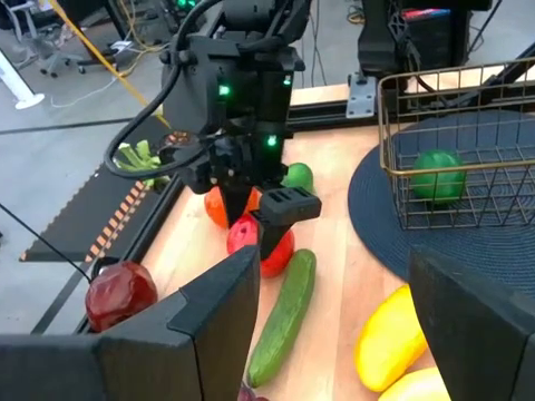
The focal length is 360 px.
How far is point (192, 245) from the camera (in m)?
0.530
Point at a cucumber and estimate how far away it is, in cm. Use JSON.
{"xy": [281, 329], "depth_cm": 36.8}
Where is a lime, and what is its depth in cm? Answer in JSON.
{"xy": [437, 185], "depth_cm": 42.8}
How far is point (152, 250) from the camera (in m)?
0.541
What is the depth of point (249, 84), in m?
0.305
